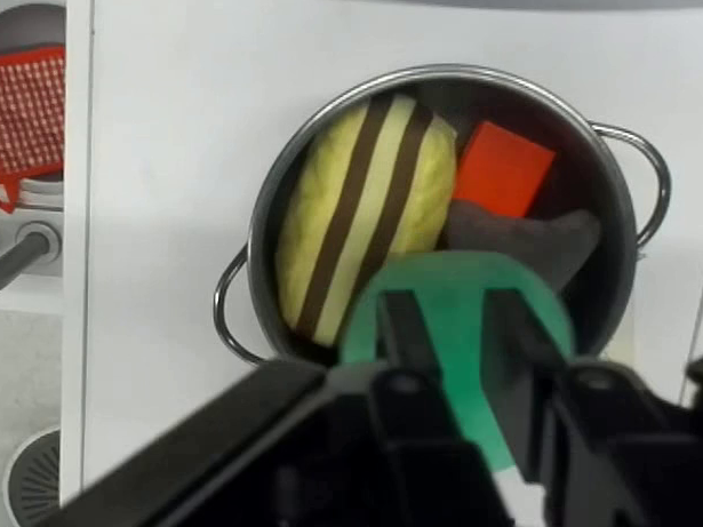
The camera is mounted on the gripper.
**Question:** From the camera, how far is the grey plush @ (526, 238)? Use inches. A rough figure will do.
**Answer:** About 11 inches

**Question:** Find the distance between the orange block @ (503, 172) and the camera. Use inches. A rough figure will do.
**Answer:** About 12 inches

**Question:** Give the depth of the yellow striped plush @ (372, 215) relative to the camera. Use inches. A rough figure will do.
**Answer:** About 11 inches

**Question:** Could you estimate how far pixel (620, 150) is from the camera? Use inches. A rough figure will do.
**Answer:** About 11 inches

